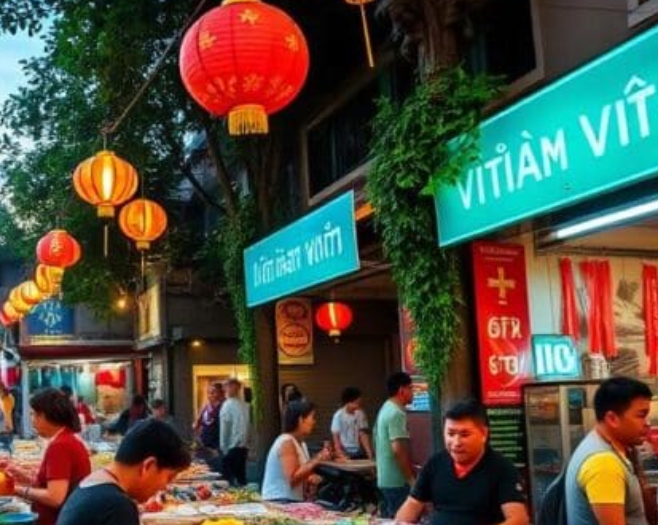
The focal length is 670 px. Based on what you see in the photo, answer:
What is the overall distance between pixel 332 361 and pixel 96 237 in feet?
21.3

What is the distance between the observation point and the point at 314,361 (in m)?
15.8

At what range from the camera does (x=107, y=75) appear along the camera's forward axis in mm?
11061

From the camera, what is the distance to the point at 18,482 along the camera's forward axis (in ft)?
17.3

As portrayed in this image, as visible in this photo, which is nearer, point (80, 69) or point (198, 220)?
point (80, 69)

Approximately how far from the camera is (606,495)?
3.99 m

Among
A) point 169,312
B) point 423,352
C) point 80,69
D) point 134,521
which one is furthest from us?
point 169,312

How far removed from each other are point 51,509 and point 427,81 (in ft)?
16.8

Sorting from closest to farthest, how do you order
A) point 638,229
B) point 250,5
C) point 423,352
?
point 250,5
point 423,352
point 638,229

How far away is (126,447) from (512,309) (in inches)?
199

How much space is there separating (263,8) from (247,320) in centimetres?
766

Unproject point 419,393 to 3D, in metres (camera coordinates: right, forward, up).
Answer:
(1.18, 9.12, -1.77)

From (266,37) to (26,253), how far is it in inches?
620

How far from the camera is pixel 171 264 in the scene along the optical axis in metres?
16.7

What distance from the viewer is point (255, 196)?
12.0 m

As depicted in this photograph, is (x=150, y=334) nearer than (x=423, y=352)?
No

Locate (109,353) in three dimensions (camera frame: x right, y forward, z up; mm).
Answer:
(-7141, 20845, -2952)

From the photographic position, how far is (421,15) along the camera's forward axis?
711 centimetres

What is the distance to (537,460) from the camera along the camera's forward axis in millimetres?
7633

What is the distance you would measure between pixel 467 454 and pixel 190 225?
14.3 m

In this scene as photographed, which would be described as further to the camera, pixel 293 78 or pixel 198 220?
pixel 198 220

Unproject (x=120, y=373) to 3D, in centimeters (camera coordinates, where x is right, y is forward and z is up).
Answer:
(-721, 2217, -381)

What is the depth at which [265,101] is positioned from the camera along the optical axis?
197 inches
